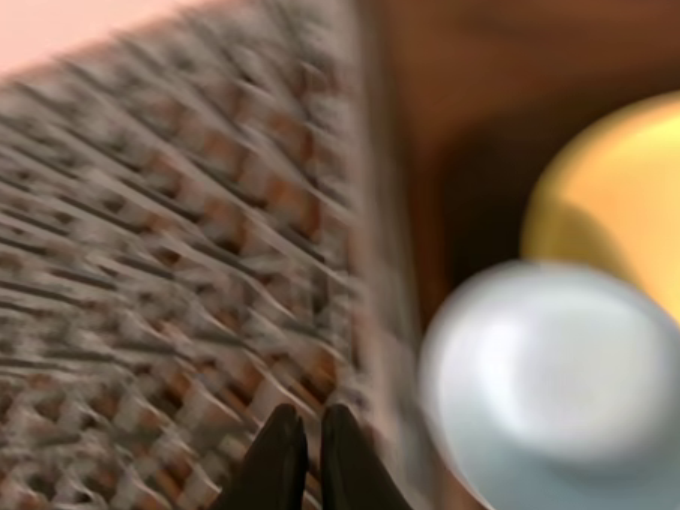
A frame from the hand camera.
The distance between the lens and the surface at (152, 168) is 380 millimetres.
When the surface at (635, 288) and the surface at (212, 338) are compared by distance to the camera, the closer is the surface at (635, 288).
The distance between the camera and the surface at (305, 359) comes out to 310 millimetres.
By my estimate, the surface at (652, 410) is 235 millimetres from the camera.
Taking depth into account, the surface at (152, 168) and the surface at (212, 338) are 150 millimetres apart.
The surface at (596, 207) has a depth from the camera of 293 millimetres.
